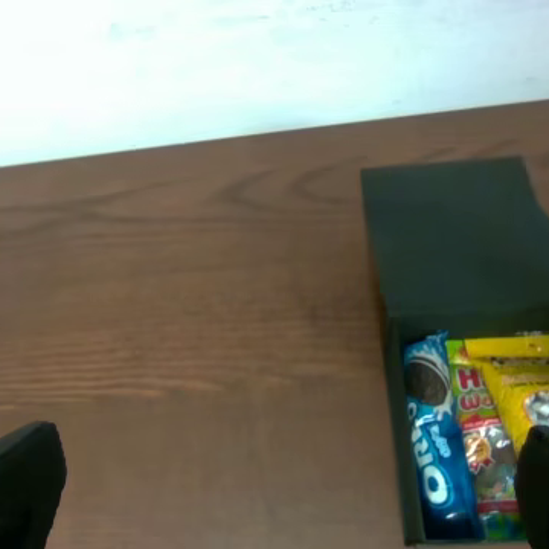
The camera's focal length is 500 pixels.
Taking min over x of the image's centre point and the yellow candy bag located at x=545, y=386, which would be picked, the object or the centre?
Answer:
the centre
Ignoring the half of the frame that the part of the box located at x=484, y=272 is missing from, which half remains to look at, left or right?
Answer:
right
